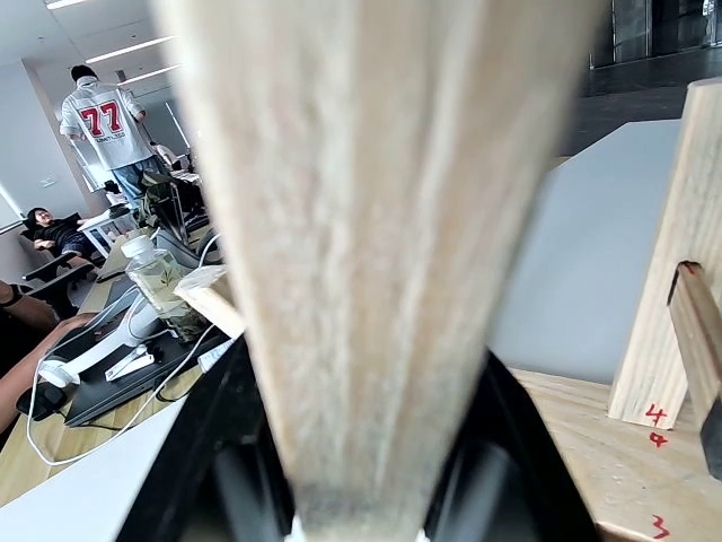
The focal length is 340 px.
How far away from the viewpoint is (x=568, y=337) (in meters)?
0.362

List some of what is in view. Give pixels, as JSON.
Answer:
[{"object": "upright leg", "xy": [671, 260]}]

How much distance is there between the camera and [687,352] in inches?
5.76

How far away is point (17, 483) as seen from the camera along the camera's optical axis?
444mm

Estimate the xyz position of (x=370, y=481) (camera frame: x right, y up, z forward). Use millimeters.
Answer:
(2, -37, 64)

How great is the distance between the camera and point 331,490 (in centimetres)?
6.5

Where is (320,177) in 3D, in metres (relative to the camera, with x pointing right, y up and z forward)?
(-0.004, 0.012, 0.040)

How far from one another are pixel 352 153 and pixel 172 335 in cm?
66.3

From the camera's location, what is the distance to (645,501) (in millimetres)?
208

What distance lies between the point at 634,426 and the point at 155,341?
2.163 feet

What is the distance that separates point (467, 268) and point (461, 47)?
0.97 inches

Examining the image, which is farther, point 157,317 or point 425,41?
point 157,317

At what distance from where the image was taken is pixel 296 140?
0.147ft

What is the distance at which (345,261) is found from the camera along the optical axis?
0.145 ft

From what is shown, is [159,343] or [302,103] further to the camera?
[159,343]

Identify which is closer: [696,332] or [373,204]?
[373,204]

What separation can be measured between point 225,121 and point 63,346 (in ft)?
2.542

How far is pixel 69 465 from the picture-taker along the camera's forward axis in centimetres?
44.4
